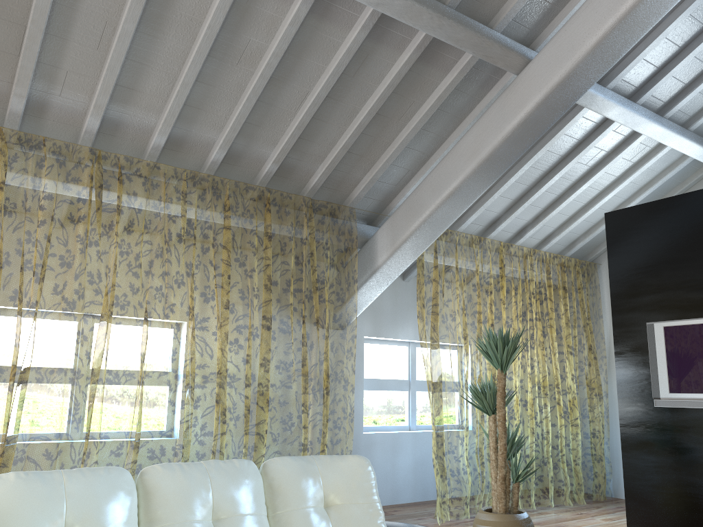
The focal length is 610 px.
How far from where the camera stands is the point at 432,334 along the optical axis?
1622 cm

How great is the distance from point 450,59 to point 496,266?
8624 mm

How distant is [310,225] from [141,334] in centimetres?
691

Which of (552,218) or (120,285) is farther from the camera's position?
(120,285)

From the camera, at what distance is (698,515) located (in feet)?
14.1

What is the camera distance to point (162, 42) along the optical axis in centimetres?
359

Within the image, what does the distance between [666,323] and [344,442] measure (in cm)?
647

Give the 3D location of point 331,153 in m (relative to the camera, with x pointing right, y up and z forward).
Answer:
(-0.16, 0.84, 4.67)

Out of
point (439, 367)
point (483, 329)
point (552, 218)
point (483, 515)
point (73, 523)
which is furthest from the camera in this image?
point (439, 367)

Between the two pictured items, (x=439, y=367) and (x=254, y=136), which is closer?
(x=254, y=136)

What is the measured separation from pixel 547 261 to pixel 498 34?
52.4ft

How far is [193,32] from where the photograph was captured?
3.59 meters

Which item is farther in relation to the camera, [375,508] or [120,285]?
[120,285]

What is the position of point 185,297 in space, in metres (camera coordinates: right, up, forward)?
(-2.64, -0.54, 9.64)

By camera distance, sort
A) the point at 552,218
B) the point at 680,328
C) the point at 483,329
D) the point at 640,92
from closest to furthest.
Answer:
the point at 680,328, the point at 640,92, the point at 552,218, the point at 483,329

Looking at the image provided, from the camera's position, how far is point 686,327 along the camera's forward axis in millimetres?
4497

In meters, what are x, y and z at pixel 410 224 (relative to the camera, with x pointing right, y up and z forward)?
(0.47, 0.31, 4.83)

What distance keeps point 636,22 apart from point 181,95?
9.18 ft

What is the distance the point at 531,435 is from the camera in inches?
646

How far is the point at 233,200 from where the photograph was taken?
33.0 ft

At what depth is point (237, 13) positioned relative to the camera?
3.55m

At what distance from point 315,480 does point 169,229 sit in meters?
8.01

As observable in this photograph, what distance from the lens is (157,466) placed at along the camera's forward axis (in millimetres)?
2121
